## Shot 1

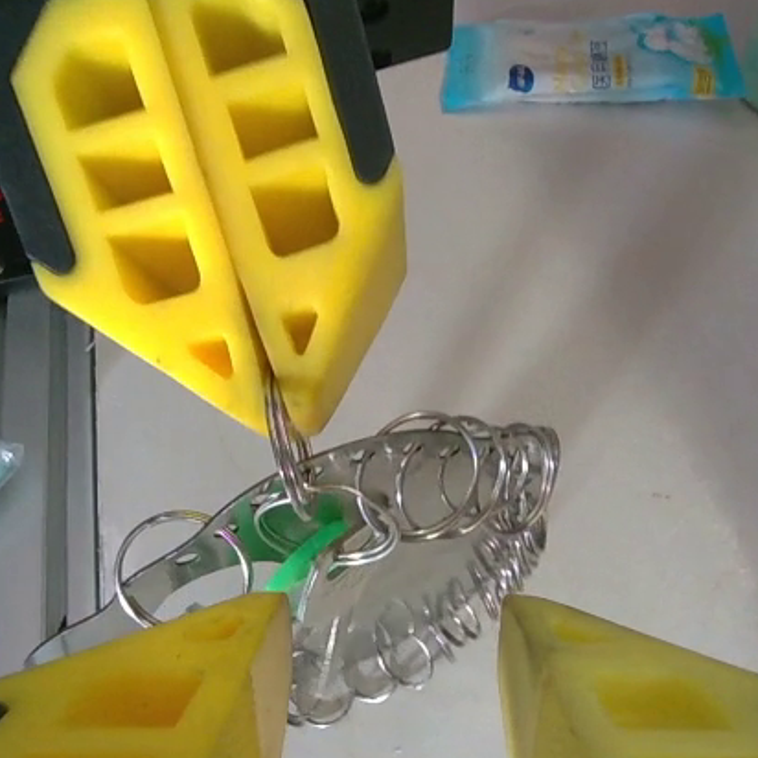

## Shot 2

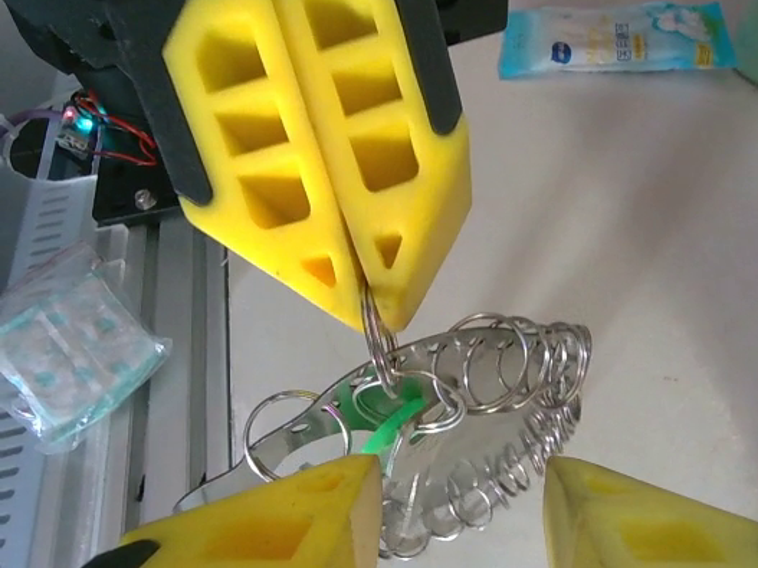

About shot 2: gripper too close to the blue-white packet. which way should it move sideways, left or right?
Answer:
left
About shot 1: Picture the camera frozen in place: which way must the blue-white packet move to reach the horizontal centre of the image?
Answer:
left
